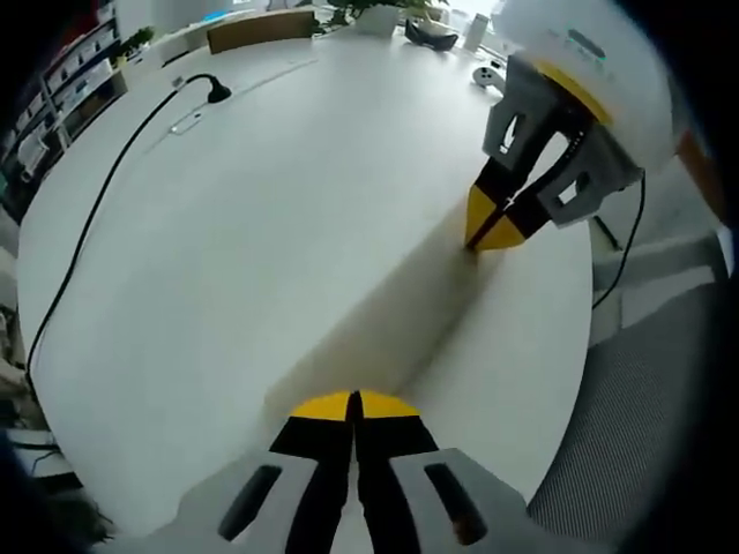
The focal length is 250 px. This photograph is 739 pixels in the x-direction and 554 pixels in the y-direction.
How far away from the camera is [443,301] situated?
0.18 meters

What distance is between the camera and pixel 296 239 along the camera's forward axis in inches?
7.18

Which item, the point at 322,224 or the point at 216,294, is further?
the point at 322,224

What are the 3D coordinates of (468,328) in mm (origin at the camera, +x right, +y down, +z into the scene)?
(84, 38, 175)

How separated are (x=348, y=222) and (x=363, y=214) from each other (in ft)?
0.05

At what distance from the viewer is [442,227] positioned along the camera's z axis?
0.672 ft

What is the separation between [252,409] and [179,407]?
6.2cm

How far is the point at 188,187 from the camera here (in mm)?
188

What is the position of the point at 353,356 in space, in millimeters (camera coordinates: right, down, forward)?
(-5, 50, 156)

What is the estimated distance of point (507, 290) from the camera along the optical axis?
0.19 meters

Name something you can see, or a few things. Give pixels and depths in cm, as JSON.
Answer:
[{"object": "white table", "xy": [231, 266], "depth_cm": 16.8}]

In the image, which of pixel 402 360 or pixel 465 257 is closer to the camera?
pixel 402 360

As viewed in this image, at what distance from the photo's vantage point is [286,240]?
0.594ft

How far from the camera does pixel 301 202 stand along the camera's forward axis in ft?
0.64

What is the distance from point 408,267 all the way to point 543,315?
150 mm

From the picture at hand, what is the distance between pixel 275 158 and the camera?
21.1 centimetres

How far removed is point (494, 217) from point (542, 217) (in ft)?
0.11

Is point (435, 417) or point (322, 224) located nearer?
point (435, 417)
